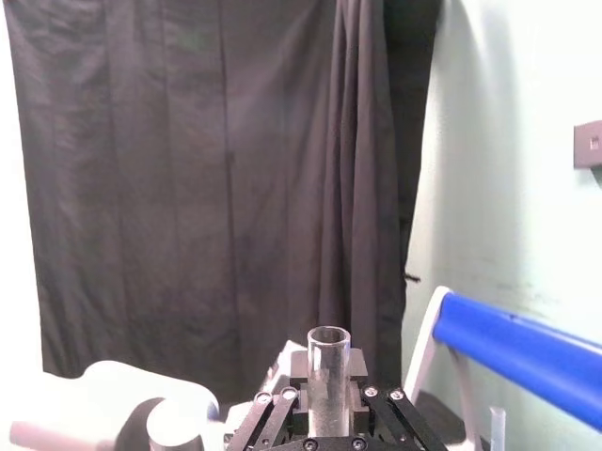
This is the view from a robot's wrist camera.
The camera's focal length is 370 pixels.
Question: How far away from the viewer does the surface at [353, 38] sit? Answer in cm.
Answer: The depth is 102.4 centimeters.

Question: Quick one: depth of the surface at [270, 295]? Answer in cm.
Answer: Approximately 122.8 centimeters.

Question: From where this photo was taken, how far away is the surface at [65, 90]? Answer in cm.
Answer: 118.7 centimeters from the camera.

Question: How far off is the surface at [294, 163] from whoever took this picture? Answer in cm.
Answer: Maybe 122.3 centimeters.

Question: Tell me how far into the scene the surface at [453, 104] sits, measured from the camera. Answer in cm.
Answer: 117.2 centimeters from the camera.

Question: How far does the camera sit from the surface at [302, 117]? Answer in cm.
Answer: Depth: 122.3 centimeters.

